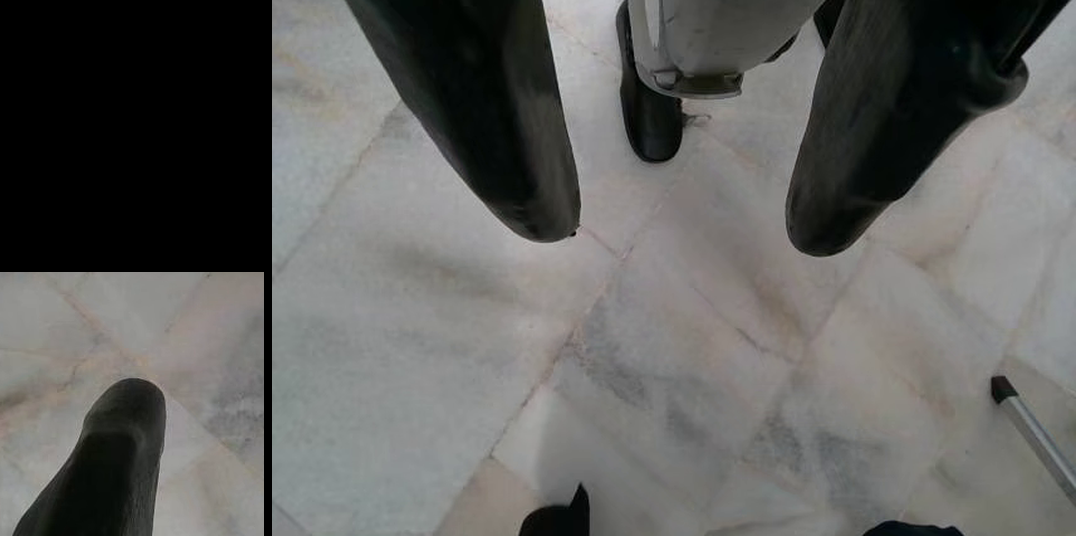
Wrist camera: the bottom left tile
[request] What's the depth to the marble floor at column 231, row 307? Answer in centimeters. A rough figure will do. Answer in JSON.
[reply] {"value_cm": 61}
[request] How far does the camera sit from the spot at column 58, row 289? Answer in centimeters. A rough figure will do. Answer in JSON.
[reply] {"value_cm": 67}
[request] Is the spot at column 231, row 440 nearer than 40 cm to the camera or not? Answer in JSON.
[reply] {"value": false}
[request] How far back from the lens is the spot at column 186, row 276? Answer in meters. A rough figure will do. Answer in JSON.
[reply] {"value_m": 0.62}
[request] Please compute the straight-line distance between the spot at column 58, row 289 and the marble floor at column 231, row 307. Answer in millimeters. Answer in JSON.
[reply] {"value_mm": 247}
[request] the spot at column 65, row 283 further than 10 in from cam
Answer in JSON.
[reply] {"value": true}
